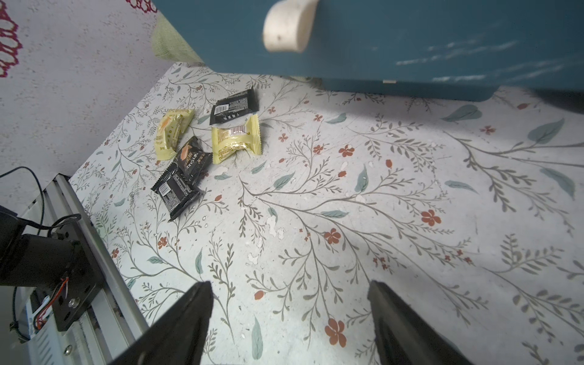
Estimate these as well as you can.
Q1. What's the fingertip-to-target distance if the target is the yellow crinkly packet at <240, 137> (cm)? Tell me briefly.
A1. About 22.6 centimeters.

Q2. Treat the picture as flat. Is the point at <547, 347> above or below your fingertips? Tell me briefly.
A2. The point at <547, 347> appears below the fingertips in the picture.

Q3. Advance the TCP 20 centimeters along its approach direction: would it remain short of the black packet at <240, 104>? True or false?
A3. true

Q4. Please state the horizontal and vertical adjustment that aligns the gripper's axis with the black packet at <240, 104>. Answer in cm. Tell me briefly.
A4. Go 8.6 centimeters left and 3.9 centimeters up.

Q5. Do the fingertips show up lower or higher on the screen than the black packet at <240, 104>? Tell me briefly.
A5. The fingertips are lower in the image.

